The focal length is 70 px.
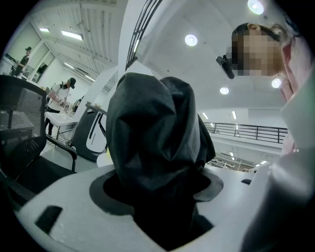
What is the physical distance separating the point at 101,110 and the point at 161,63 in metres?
5.701

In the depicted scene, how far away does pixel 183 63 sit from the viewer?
12.822 feet

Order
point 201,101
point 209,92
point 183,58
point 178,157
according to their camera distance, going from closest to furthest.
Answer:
point 178,157, point 183,58, point 209,92, point 201,101

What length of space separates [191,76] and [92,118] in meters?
6.131

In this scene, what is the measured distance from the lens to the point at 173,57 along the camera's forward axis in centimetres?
378.8

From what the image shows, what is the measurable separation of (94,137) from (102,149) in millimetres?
337

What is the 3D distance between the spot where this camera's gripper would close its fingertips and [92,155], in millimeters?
1748

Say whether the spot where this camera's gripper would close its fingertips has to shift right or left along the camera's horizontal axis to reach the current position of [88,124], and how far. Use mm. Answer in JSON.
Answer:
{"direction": "left", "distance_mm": 1317}

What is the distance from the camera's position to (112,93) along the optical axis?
2.447m

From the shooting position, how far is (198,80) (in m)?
4.584

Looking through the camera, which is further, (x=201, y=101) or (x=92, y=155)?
(x=201, y=101)

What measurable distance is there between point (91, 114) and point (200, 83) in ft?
21.208

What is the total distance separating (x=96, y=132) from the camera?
1.207m

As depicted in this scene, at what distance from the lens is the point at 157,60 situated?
14.574 ft

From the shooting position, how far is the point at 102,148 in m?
1.343

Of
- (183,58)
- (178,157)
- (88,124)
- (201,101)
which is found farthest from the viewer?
(201,101)

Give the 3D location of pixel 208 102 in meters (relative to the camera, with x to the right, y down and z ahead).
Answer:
(4.709, -2.093, 6.007)

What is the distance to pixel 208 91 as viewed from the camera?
494.7 centimetres

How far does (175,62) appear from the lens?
4074 millimetres

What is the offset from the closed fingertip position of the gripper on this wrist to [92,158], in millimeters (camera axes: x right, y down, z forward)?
(-1312, 614, 1028)

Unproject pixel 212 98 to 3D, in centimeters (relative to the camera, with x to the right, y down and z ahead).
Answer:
(468.3, -225.0, 530.5)

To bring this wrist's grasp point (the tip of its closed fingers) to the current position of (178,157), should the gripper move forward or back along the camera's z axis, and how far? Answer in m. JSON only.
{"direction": "back", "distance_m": 0.022}

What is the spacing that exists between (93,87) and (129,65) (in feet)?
6.992

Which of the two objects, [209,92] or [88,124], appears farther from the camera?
[209,92]

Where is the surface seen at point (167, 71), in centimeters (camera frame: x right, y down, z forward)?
(78.6, -435.0, 520.4)

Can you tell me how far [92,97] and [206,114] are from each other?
950.9 cm

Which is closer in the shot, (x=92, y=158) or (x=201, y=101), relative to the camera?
(x=92, y=158)
